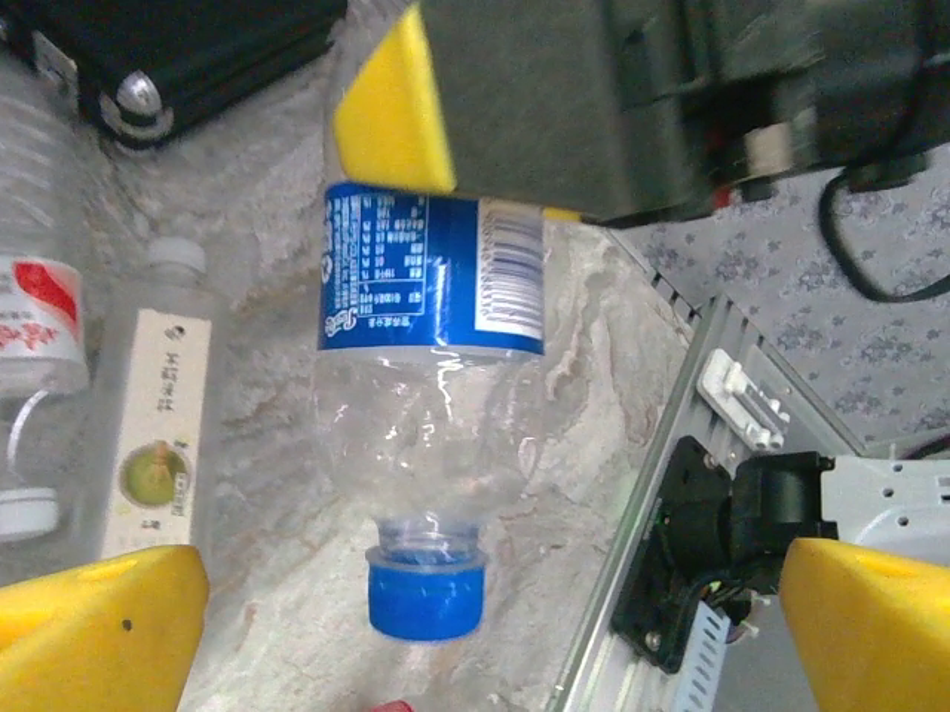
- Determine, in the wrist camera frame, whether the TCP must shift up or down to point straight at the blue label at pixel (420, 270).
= up
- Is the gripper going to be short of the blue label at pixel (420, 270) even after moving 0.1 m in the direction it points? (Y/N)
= N.
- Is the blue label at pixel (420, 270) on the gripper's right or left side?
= left
